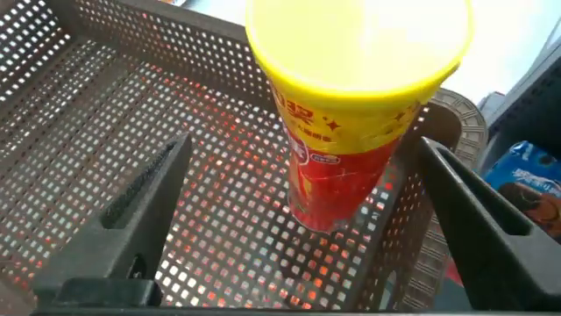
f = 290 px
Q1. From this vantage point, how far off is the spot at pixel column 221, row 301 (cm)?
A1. 24.8

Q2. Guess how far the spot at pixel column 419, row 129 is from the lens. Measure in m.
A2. 0.240

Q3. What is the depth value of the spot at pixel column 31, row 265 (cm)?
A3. 27.1

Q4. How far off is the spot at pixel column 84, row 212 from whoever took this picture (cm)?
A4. 29.2

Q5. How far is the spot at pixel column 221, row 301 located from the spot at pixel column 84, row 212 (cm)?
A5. 17.1

